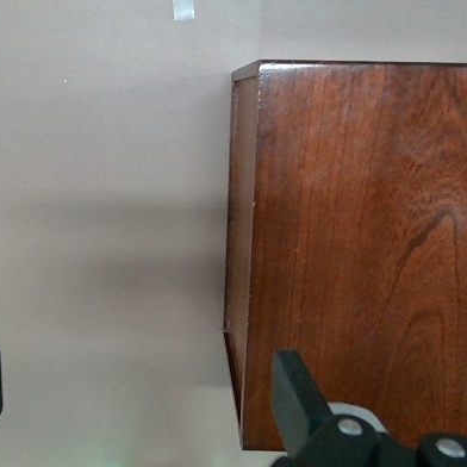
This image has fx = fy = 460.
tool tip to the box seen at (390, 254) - 28.5 centimetres
